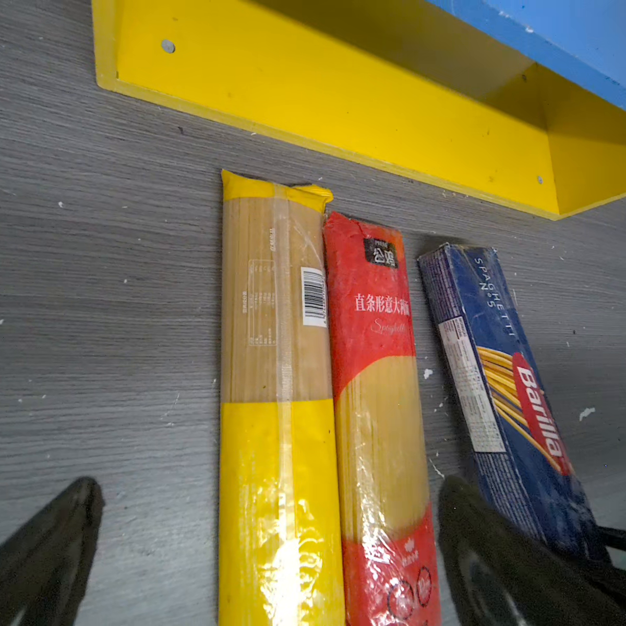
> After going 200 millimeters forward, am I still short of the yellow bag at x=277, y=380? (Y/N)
N
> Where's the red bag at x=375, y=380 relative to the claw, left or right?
right
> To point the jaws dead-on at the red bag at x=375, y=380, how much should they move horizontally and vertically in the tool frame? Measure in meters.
0.081 meters right, 0.071 meters down
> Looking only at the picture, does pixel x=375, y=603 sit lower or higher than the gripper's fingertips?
lower
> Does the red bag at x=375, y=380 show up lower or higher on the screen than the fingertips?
higher
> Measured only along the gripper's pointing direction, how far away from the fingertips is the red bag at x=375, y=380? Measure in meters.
0.136 meters
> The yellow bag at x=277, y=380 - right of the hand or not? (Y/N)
Y
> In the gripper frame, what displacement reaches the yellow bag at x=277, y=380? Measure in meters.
0.011 meters right, 0.055 meters down, 0.116 meters forward
